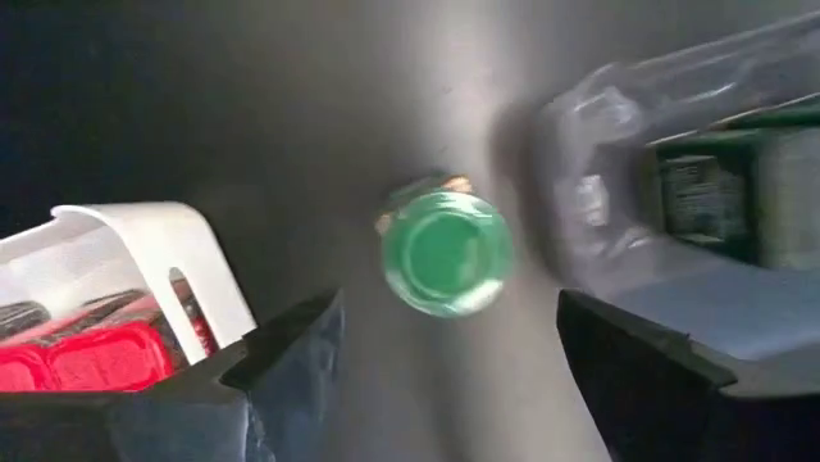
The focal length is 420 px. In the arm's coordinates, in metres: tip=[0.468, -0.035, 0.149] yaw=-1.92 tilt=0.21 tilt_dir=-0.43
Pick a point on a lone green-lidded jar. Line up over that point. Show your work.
Lone green-lidded jar: pixel (447, 252)
Going straight down, the gripper lands at: (446, 284)
Gap right in the image ≈ -0.001 m
Gap up in the image ≈ 0.010 m
Image right, in the arm's axes = (cos(yaw), sin(yaw)) = (cos(-1.92), sin(-1.92)) = (-0.342, -0.940)
Image up, in the arm's axes = (-sin(yaw), cos(yaw)) = (0.940, -0.342)
Move = gap right · image right + gap up · image up = -0.001 · (-0.342, -0.940) + 0.010 · (0.940, -0.342) = (0.010, -0.002) m
New position = tip + move = (0.468, -0.035) + (0.010, -0.002) = (0.478, -0.037) m
Length of the move = √(0.010² + (-0.002)²) = 0.010 m
Lined up to begin with (within 0.02 m)? 0.010 < 0.02, so yes
